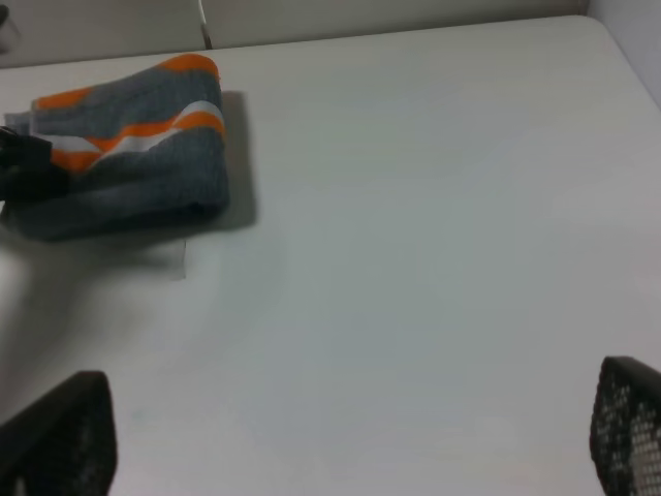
left or right from the gripper to the towel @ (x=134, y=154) = Left.
axial distance tip to the towel = 394 mm.
